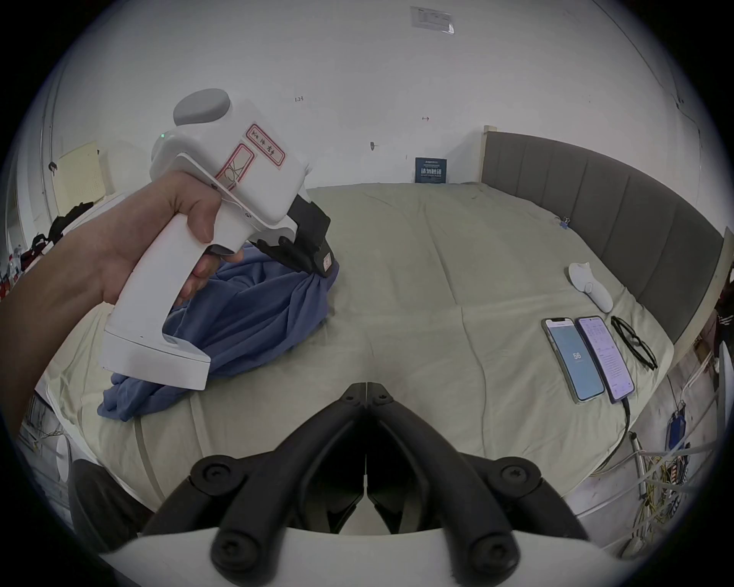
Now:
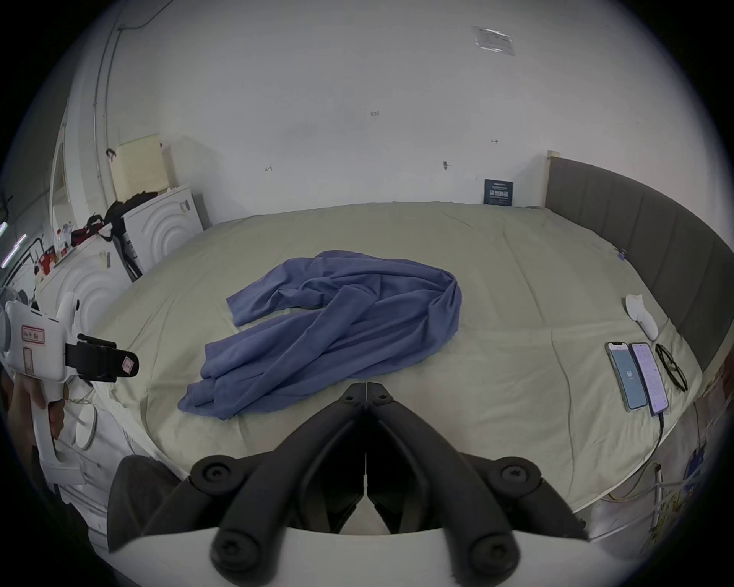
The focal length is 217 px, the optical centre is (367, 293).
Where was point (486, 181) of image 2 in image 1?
[417, 160]
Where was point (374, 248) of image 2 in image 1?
hidden
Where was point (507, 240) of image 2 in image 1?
[426, 215]
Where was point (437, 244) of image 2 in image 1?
[343, 225]
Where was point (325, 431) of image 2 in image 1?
on the gripper
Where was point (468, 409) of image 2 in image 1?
hidden
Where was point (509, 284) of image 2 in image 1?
[416, 260]
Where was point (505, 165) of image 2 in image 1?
[437, 143]
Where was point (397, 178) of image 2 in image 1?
[321, 162]
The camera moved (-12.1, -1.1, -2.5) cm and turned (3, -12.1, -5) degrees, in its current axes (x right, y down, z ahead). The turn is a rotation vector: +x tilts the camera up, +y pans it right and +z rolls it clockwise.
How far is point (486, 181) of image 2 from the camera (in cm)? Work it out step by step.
Match in image 1: (417, 160)
Lens distortion: too large to triangulate
Depth by eye ≈ 94.8 cm
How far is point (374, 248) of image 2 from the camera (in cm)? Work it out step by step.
Match in image 1: hidden, so can't triangulate
Depth by eye ≈ 56.0 cm
